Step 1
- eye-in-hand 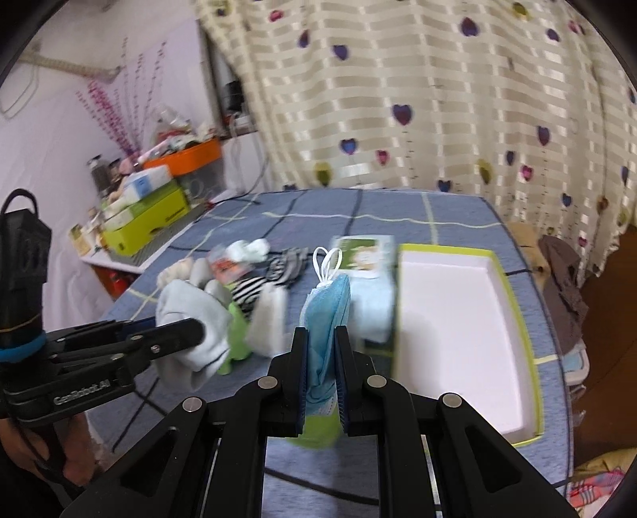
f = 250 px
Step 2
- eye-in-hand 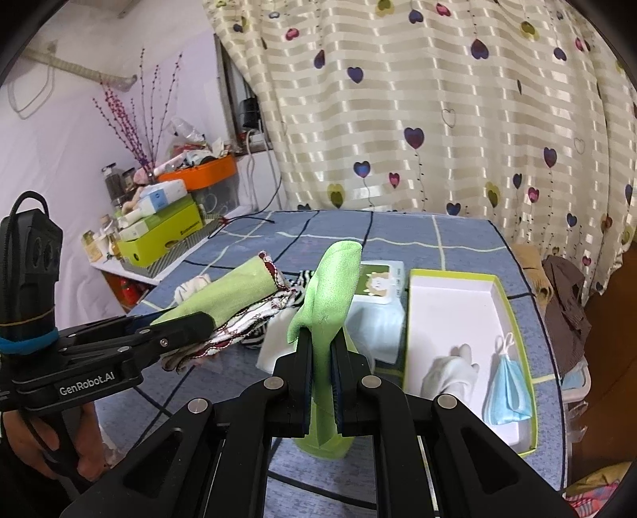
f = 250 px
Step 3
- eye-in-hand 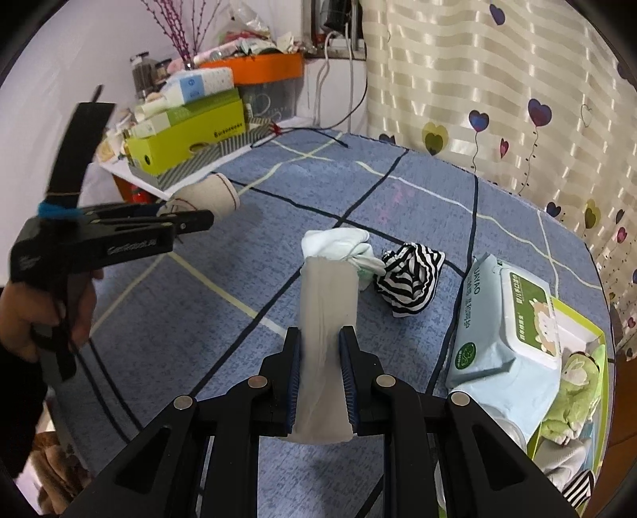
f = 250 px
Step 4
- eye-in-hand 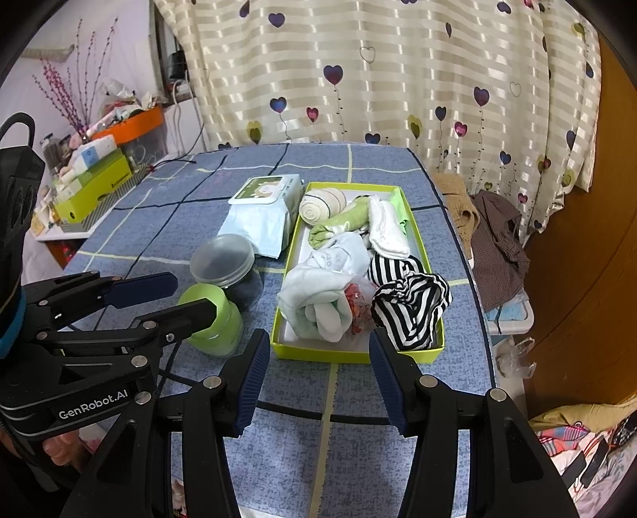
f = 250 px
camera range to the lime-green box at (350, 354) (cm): 20.0
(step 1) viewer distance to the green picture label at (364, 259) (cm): 27.4
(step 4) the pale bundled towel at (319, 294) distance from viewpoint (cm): 19.3
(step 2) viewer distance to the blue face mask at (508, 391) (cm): 17.6
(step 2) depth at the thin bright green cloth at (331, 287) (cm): 11.7
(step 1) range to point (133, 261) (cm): 50.5
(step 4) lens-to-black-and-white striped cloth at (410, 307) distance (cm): 20.5
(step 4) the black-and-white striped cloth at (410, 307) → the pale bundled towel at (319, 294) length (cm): 8.3
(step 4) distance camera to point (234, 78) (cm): 51.7
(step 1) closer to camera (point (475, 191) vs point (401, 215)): point (401, 215)
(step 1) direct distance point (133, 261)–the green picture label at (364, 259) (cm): 58.0
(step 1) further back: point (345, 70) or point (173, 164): point (173, 164)
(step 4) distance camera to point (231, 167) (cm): 53.9
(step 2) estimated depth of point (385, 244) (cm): 50.8
